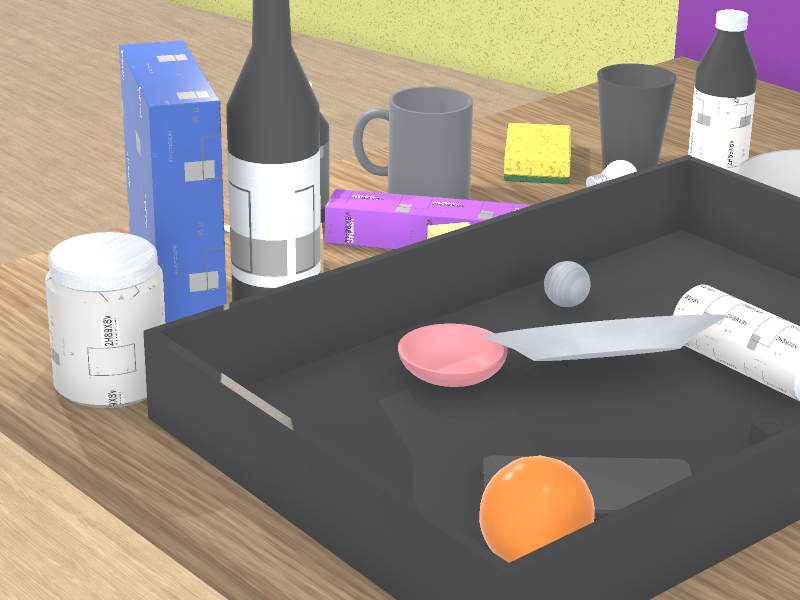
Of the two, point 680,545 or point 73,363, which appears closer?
point 680,545

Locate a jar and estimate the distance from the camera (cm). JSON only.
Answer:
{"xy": [102, 316], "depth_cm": 129.4}

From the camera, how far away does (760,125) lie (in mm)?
1931

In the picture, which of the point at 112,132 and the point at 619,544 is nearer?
the point at 619,544

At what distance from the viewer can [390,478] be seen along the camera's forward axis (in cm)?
124.3

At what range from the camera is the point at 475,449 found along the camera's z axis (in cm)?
128.1

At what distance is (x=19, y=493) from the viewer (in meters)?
2.756

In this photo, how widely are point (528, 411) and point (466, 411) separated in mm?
48

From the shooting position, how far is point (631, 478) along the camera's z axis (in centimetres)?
123.2

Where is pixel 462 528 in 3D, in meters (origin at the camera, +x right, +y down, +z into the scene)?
(0.043, 0.156, 1.186)

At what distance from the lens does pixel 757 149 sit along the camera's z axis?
1863 millimetres

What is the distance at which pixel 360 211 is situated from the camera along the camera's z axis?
1.600 m

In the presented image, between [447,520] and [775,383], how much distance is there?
12.33 inches

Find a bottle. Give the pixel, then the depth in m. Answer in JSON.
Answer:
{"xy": [724, 95], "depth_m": 1.675}

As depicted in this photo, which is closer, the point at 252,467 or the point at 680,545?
the point at 680,545

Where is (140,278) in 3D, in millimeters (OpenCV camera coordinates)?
(-195, -16, 1301)

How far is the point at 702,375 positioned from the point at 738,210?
0.257 metres

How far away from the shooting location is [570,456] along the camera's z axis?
127.4 cm

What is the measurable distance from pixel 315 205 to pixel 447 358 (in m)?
0.169
